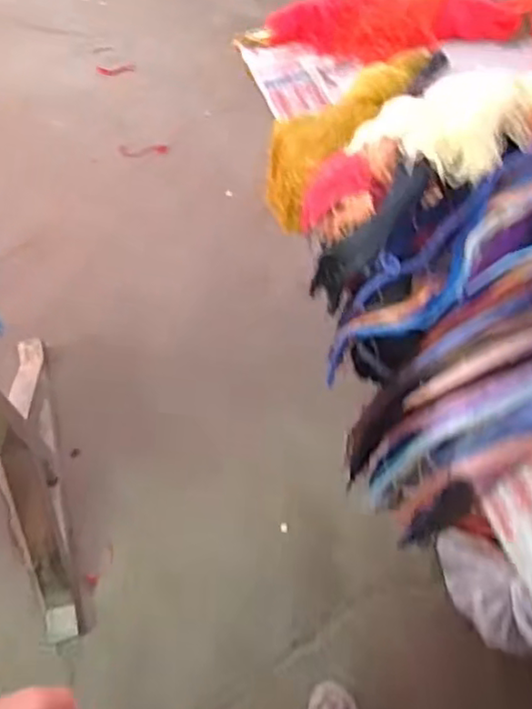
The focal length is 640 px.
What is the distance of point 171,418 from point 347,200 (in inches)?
25.74

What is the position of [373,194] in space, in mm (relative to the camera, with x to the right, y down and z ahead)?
(146, -227, 874)

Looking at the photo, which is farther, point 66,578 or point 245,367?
point 245,367

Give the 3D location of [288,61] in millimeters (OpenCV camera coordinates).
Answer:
(38, -493, 1007)

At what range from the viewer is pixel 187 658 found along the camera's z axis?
4.028 feet

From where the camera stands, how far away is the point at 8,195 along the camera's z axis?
63.75 inches

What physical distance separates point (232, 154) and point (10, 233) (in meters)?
0.62

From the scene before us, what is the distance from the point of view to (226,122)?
1.72m

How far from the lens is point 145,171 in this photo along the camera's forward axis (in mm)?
1637

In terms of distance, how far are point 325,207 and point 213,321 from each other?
0.59 m

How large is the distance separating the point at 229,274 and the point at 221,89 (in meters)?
0.66

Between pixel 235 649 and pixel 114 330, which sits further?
pixel 114 330

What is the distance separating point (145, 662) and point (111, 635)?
0.07 meters

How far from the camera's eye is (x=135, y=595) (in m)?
1.25

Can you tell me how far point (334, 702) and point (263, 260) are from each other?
83.5 centimetres

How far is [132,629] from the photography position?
4.042 ft

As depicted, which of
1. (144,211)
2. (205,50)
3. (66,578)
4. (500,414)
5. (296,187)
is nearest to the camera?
(500,414)

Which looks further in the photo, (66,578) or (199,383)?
(199,383)

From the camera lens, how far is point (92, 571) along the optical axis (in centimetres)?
124.6

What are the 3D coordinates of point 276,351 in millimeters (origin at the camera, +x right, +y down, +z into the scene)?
(16, -20, 1368)

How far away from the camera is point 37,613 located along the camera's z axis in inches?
48.37

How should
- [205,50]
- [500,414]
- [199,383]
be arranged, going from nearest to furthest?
[500,414], [199,383], [205,50]

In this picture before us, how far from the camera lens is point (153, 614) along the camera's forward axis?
124.2 centimetres
